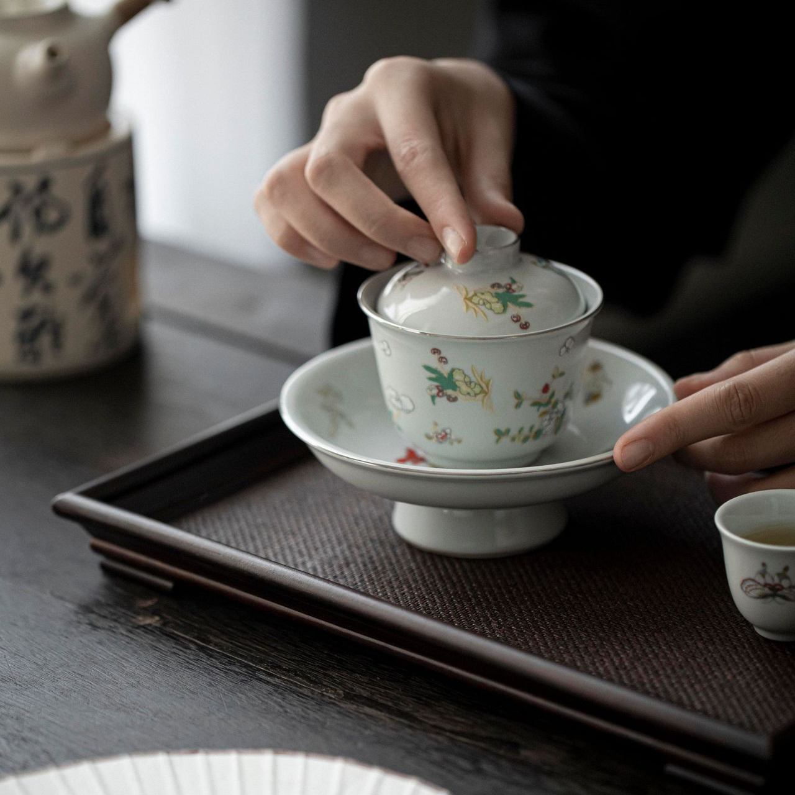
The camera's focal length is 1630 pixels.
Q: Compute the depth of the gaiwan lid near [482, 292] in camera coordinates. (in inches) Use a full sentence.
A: The gaiwan lid near [482, 292] appears at a camera distance of 22.7 inches.
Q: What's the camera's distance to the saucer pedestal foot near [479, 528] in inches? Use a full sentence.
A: Seen from the camera, the saucer pedestal foot near [479, 528] lies at a depth of 23.5 inches.
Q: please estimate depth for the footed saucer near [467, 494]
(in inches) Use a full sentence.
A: The depth of the footed saucer near [467, 494] is 22.3 inches.
